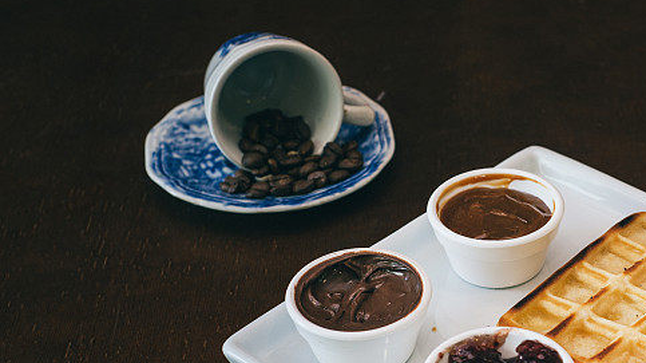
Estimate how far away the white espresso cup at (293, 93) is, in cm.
99.2
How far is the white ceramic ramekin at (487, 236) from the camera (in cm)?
88.0
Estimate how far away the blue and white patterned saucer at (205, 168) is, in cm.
97.8
